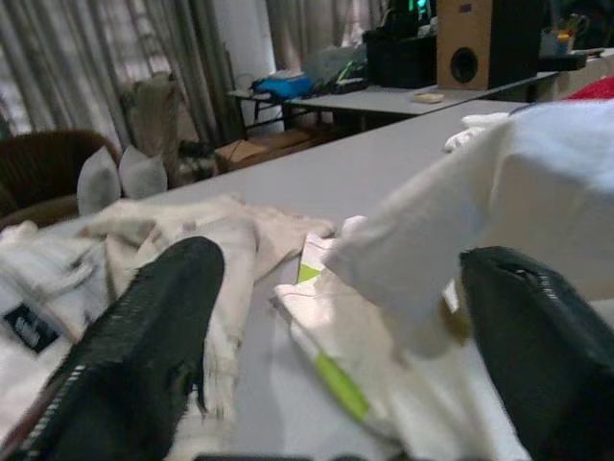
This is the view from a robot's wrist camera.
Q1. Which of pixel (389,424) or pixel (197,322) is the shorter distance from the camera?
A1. pixel (197,322)

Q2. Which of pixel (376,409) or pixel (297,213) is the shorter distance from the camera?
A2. pixel (376,409)

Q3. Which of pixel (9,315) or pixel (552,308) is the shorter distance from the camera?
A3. pixel (552,308)

